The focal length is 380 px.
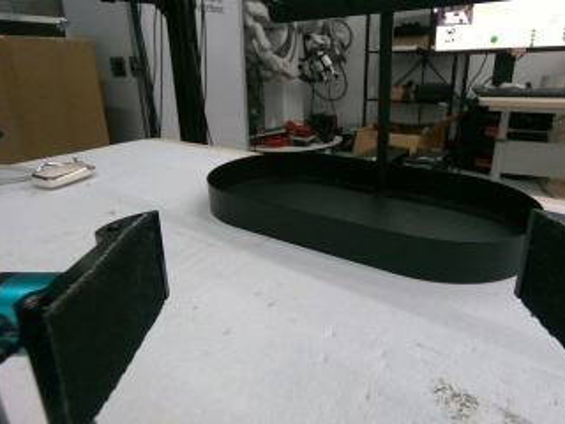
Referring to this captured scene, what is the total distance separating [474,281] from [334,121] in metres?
3.119

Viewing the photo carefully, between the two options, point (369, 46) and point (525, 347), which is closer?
point (525, 347)

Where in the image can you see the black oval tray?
[368, 216]

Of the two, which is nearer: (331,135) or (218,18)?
(218,18)

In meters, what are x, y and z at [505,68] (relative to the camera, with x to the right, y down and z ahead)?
(0.903, -0.582, 1.500)

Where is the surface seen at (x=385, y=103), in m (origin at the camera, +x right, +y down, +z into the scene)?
(0.095, -0.100, 0.348)

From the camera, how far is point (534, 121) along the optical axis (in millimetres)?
2090

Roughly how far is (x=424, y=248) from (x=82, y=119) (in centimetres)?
208.2

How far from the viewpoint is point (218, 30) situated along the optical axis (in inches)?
92.62

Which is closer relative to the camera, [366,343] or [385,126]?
[366,343]

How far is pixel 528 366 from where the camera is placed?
169 mm

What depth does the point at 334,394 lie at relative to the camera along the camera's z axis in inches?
6.36

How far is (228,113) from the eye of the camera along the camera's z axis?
257.3 cm

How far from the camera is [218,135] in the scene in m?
2.545

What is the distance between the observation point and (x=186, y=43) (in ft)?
4.370

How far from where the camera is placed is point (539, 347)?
0.180 meters

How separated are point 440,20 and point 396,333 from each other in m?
1.640
